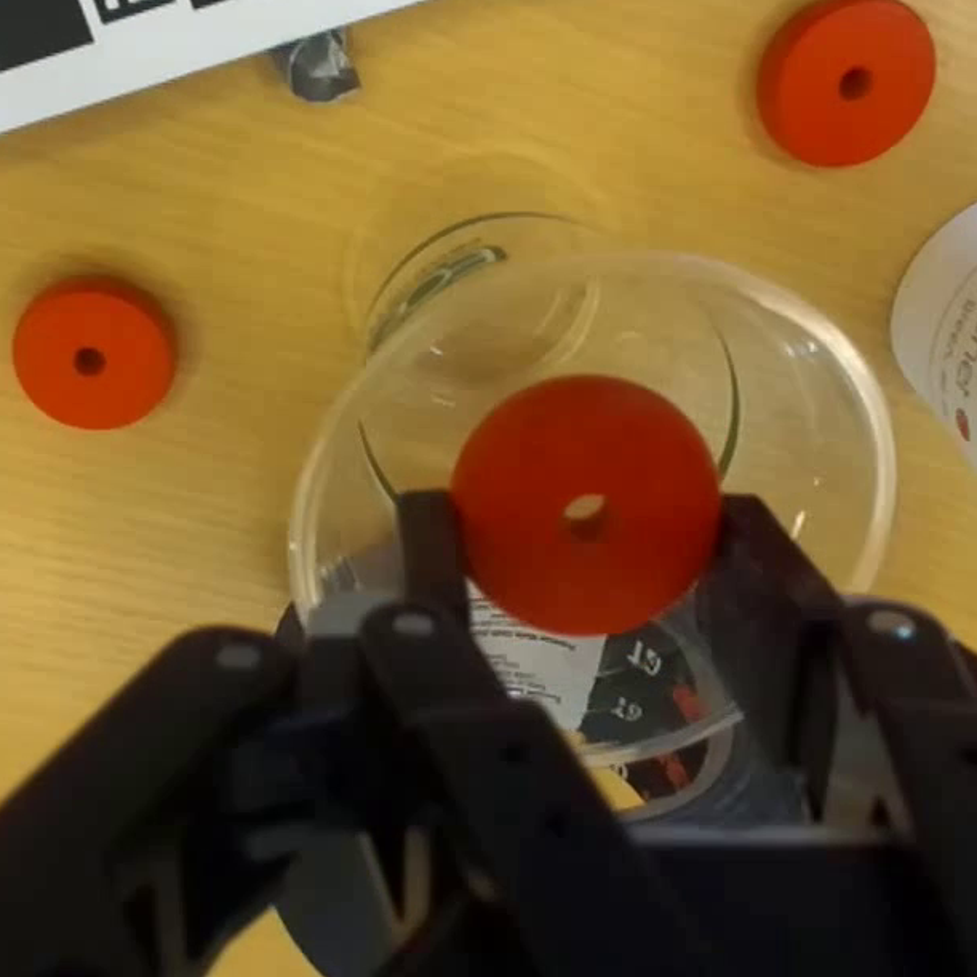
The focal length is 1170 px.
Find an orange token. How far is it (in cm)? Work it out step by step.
Location: (846, 77)
Endpoints: (758, 79), (934, 79)
Size in the image = 934 − 758 = 176 px
Actual size ≈ 3.8 cm
Distance from the camera = focal length × actual size ÷ size in the image = 1170 × 3.8 ÷ 176 = 25.3 cm
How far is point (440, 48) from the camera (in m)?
0.25
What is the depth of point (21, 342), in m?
0.27
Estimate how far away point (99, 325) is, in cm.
26.4
